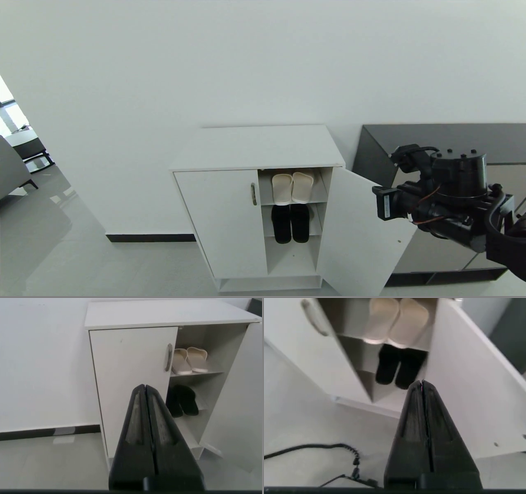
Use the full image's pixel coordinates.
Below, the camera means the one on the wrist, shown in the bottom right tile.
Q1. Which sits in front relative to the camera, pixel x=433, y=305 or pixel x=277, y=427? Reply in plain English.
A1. Comparing how far pixel x=433, y=305 and pixel x=277, y=427 are from the camera, the nearer is pixel x=433, y=305.

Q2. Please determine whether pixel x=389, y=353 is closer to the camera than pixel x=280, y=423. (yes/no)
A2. Yes

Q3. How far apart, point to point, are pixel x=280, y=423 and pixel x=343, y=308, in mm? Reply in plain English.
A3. A straight line from pixel x=280, y=423 to pixel x=343, y=308 would be 830 mm long.

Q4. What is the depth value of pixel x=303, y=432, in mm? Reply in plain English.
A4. Pixel x=303, y=432 lies at roughly 1058 mm from the camera.

